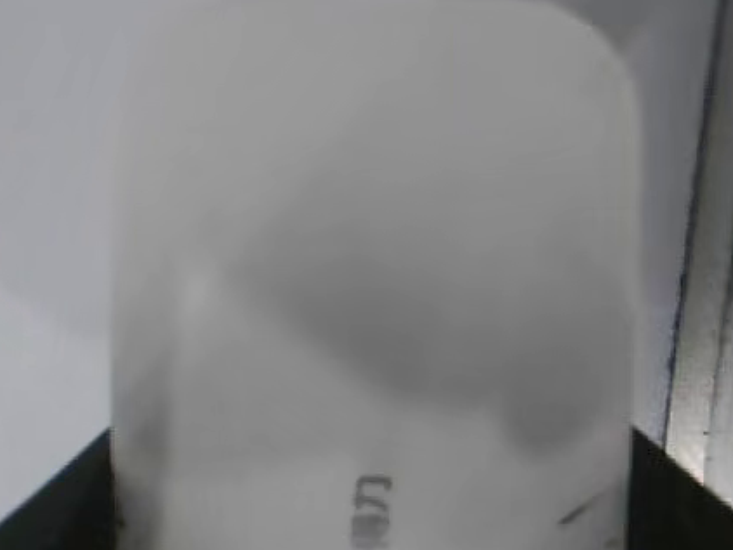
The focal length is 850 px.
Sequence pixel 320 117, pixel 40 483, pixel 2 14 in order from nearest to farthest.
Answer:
pixel 320 117, pixel 2 14, pixel 40 483

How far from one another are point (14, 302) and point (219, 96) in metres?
0.12

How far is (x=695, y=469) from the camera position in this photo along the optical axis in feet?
0.68

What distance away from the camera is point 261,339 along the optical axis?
96mm

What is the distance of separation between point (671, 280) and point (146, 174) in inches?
5.27

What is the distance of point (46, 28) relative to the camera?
17.5 centimetres

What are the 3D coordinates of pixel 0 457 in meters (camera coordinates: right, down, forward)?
(-0.088, 0.044, 0.207)

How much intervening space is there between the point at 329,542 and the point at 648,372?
12.3cm

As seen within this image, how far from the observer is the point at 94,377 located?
20.0 cm

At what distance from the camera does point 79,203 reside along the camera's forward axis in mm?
186

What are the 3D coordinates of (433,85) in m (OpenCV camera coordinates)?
(0.007, -0.021, 0.095)

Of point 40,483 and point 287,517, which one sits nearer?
point 287,517

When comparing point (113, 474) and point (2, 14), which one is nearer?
point (113, 474)

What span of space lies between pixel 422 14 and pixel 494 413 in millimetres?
45

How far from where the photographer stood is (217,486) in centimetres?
9.8

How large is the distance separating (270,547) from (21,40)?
0.411 ft

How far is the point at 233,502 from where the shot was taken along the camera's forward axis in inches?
3.86

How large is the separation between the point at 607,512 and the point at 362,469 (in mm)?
30

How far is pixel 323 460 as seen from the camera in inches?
3.82

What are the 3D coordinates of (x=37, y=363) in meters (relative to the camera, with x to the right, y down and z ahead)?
(-0.076, 0.021, 0.199)

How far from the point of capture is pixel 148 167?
96mm

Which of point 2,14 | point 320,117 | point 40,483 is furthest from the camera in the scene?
point 40,483

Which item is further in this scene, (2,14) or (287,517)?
(2,14)
